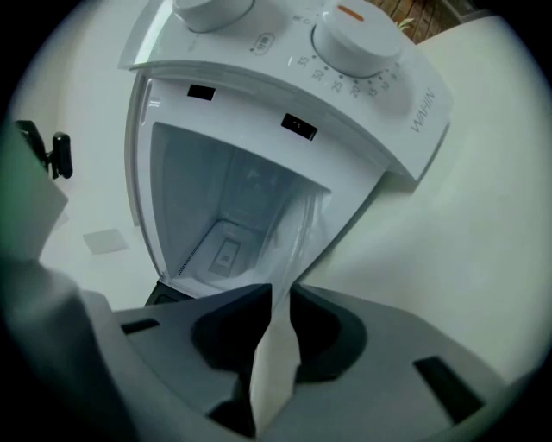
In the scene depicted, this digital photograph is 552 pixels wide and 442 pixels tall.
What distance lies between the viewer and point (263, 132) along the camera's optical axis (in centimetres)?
8.1

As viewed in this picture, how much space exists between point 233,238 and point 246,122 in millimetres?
390

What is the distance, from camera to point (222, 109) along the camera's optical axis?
0.233ft

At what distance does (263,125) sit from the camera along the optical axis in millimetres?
78

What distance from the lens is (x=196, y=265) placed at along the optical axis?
0.894ft

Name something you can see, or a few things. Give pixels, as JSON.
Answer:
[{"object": "glass turntable plate", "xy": [291, 226]}]

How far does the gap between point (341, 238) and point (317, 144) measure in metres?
0.111

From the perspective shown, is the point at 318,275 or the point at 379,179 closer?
the point at 379,179

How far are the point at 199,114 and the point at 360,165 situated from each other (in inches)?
5.10

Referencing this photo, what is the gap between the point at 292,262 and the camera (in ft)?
0.524

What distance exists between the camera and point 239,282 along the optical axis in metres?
0.294

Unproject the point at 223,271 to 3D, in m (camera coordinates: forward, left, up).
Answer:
(0.309, 0.142, -0.135)

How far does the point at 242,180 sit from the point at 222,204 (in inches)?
4.22

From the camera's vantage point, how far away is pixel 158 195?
122mm

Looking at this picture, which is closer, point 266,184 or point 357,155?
point 357,155

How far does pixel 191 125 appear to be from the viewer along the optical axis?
7.7 centimetres

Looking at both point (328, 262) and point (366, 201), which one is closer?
point (366, 201)

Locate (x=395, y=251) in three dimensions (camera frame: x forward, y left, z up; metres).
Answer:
(0.082, -0.093, -0.026)
